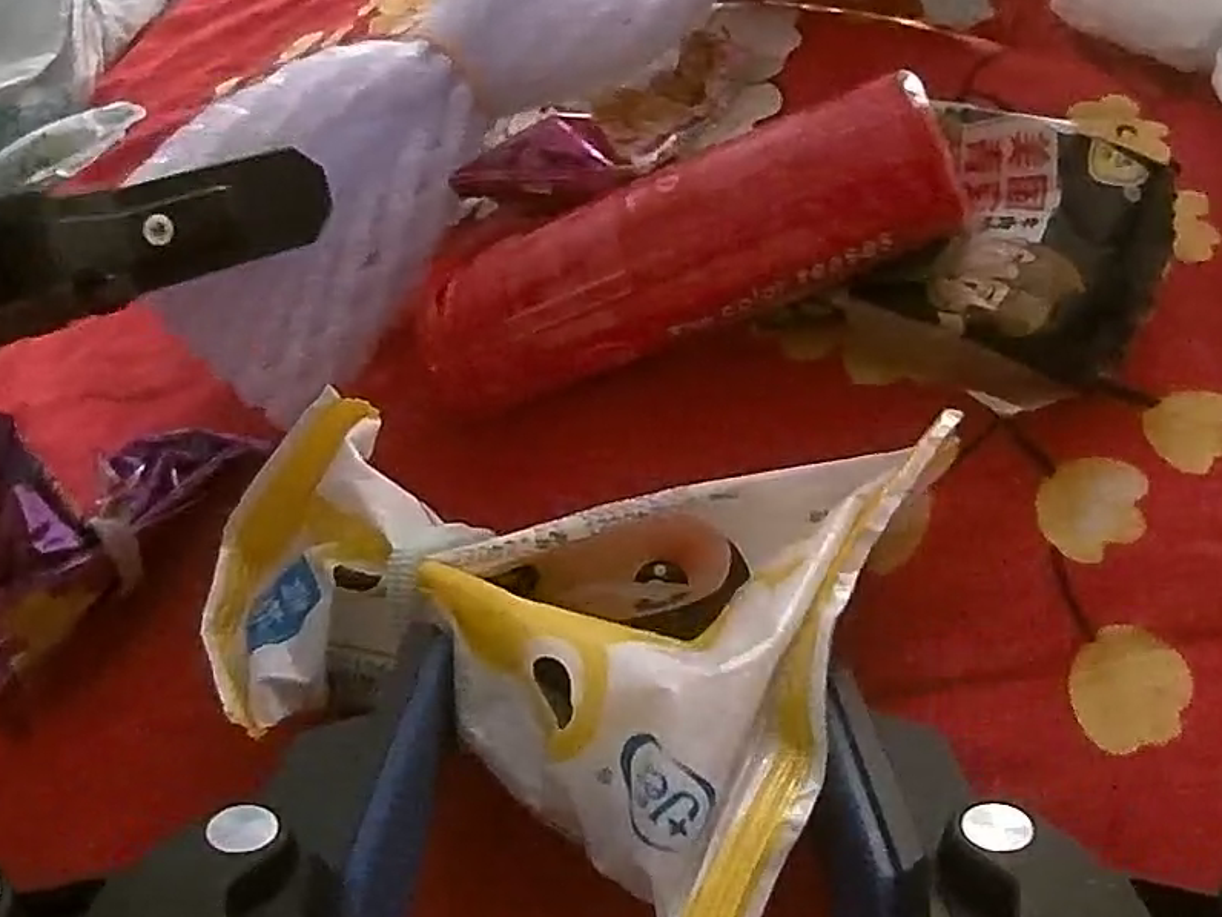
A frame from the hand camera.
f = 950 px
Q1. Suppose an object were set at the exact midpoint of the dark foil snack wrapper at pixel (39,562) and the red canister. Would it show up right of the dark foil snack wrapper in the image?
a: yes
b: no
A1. a

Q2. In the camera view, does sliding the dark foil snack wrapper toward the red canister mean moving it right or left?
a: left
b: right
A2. b

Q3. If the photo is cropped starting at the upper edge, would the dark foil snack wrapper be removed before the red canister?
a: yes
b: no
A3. b

